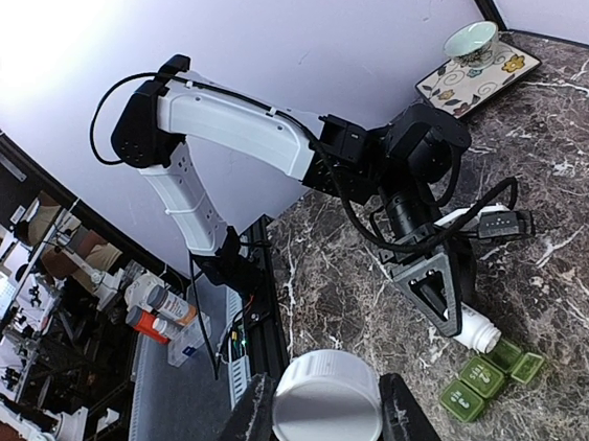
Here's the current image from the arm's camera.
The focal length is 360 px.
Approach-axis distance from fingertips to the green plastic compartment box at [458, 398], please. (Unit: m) About 0.119 meters.
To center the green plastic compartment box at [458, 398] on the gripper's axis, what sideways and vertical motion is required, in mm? Move 123 millimeters to the right and 194 millimeters down.
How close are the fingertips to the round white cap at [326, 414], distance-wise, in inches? The gap is 0.6 inches.
